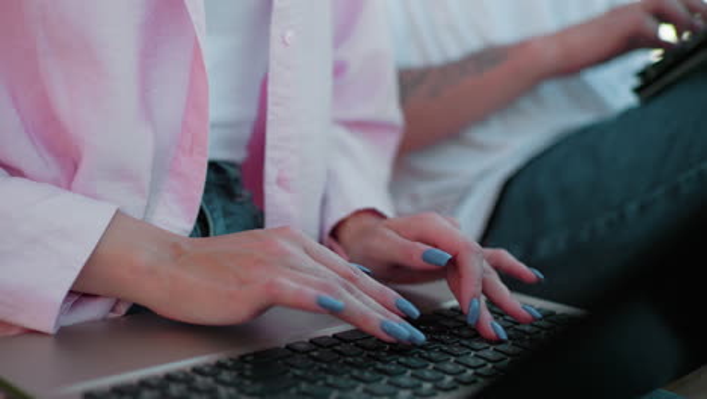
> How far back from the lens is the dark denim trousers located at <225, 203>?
30.0 inches
